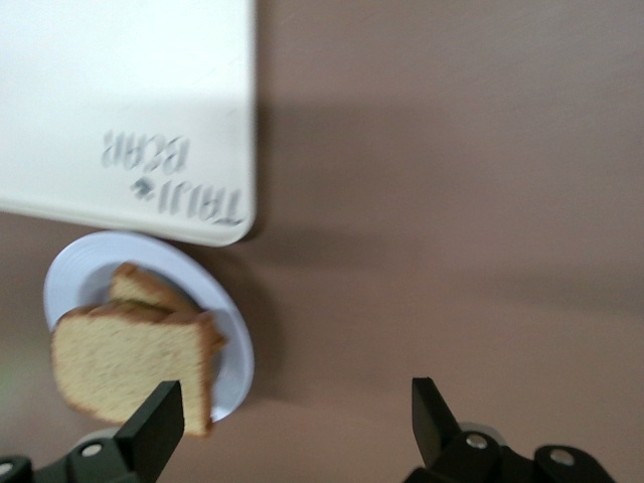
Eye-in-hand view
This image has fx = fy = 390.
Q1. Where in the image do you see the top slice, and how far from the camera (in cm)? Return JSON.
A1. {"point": [125, 367], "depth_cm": 33.7}

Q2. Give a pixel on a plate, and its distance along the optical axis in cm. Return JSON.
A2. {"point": [226, 331], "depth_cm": 34.3}

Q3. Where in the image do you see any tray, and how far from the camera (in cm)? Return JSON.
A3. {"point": [121, 110], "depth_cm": 32.0}

